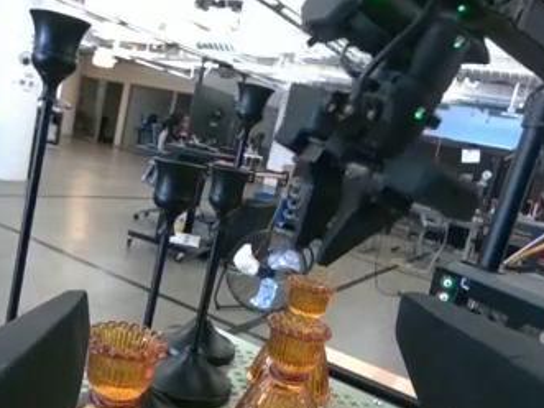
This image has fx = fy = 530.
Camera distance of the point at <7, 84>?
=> 5086 mm
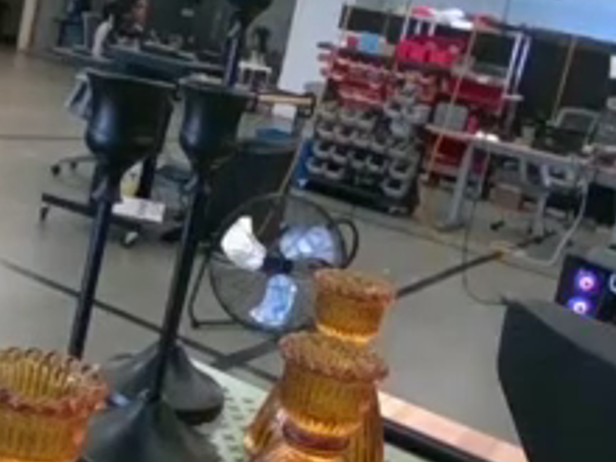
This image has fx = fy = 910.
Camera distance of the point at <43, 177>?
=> 4917 mm
